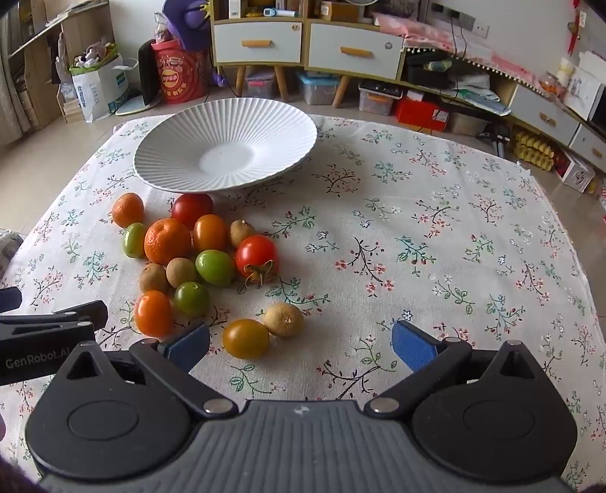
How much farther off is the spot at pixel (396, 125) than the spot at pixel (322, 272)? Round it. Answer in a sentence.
The spot at pixel (396, 125) is farther by 80 centimeters.
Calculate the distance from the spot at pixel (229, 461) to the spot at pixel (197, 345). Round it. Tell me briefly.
Around 8 centimeters, point to point.
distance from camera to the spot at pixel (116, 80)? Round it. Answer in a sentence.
The camera is 102 centimeters from the spot at pixel (116, 80).
